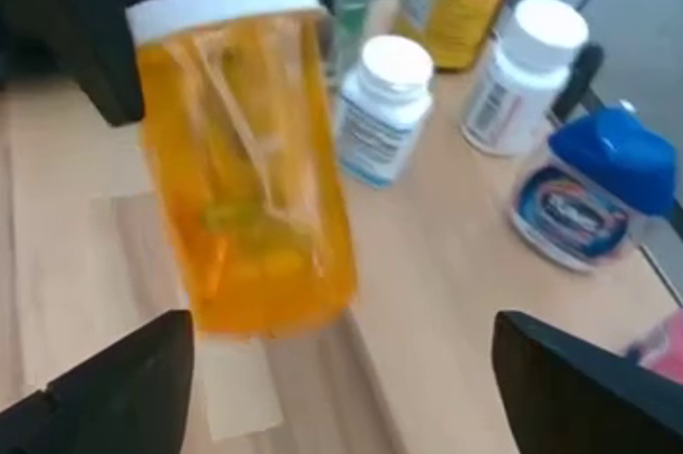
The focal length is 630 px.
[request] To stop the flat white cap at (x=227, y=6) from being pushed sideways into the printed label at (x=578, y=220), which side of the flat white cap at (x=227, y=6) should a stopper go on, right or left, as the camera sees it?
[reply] right
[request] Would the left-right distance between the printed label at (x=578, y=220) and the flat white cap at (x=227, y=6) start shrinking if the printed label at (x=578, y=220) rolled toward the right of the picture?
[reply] no
